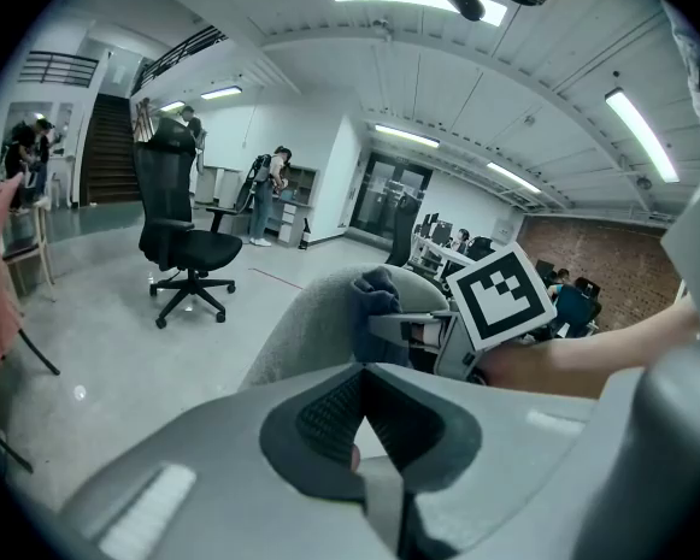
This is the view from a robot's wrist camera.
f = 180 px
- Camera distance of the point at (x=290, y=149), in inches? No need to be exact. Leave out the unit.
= 105
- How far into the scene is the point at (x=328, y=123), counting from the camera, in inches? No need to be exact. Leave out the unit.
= 95
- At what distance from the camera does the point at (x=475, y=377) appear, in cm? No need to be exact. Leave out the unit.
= 12
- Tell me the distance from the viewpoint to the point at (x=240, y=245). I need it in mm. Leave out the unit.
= 1160
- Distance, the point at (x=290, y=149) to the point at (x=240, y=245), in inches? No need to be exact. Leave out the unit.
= 99
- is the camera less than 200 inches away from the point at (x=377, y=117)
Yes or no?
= yes
